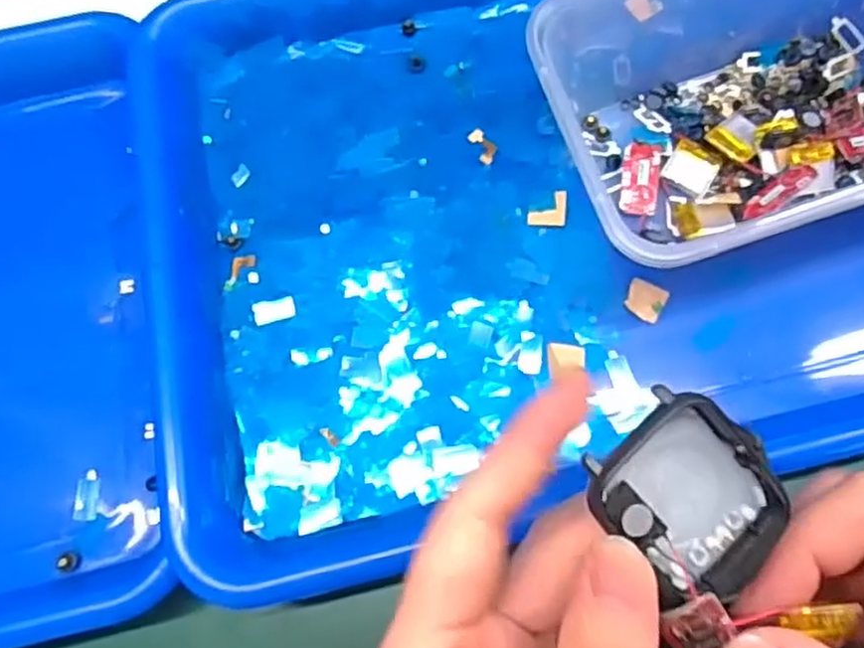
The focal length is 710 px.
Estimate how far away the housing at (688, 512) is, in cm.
16.7
